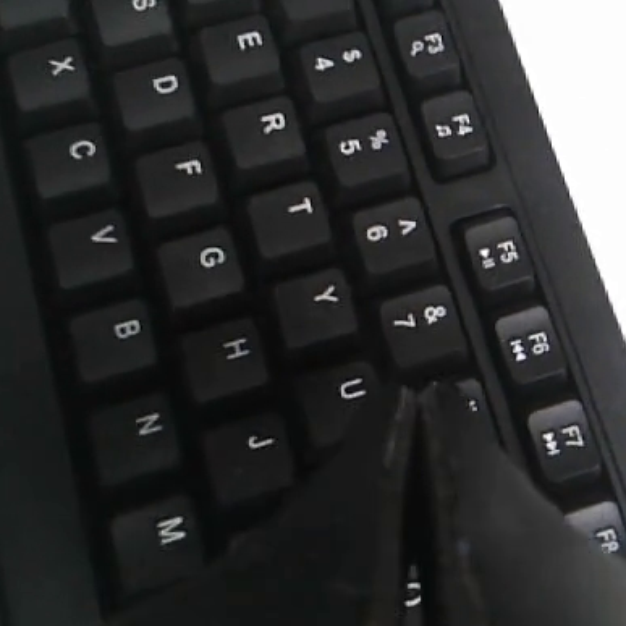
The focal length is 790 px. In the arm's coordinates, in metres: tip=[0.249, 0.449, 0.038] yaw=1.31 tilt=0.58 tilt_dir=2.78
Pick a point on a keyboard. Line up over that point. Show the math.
Keyboard: at (225, 177)
Where the gripper would land: (401, 477)
Error right in the image: about -0.036 m
Error up in the image: about 0.058 m
Image right, in the arm's axes = (cos(yaw), sin(yaw)) = (cos(1.31), sin(1.31)) = (0.258, 0.966)
Image up, in the arm's axes = (-sin(yaw), cos(yaw)) = (-0.966, 0.258)
Move = error right * image right + error up * image up = -0.036 * (0.258, 0.966) + 0.058 * (-0.966, 0.258) = (-0.065, -0.020) m
Target = tip + move = (0.249, 0.449) + (-0.065, -0.020) = (0.184, 0.429) m
Distance to move = sqrt((-0.065)^2 + (-0.020)^2) = 0.068 m
Already lined up (within 0.02 m)? 0.068 >= 0.02, so no
